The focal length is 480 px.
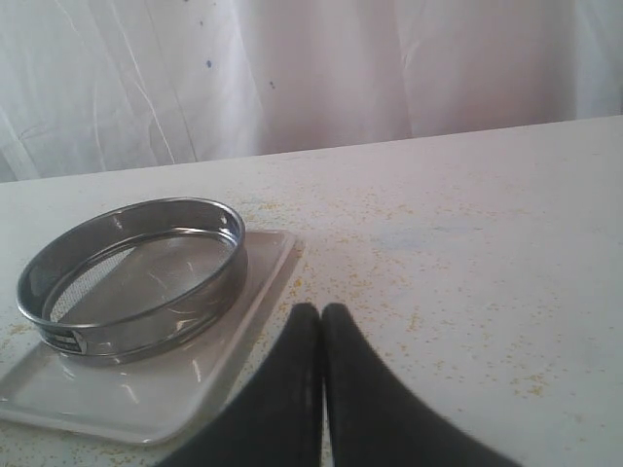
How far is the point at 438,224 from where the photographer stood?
494mm

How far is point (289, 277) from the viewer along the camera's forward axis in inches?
18.03

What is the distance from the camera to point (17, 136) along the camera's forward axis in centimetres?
92.8

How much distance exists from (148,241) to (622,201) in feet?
1.622

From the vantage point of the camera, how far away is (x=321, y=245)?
49.7 cm

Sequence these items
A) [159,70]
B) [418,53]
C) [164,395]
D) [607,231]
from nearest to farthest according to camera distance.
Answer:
1. [164,395]
2. [607,231]
3. [418,53]
4. [159,70]

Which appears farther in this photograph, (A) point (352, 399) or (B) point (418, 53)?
(B) point (418, 53)

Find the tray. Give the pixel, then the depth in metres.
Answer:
[147, 401], 0.354 metres

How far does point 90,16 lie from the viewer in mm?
802

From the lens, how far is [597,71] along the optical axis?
72.0 cm

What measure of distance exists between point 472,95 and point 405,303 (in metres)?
0.471

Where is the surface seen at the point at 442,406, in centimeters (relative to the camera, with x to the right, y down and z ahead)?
(8.3, 12.1, 30.6)

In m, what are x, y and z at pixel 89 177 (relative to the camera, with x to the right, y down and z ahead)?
(-0.379, -0.063, 0.828)

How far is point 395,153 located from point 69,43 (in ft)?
1.943

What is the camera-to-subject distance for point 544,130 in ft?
2.131

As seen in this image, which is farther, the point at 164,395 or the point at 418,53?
the point at 418,53

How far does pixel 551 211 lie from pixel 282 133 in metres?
0.469

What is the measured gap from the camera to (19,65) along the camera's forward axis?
861 mm
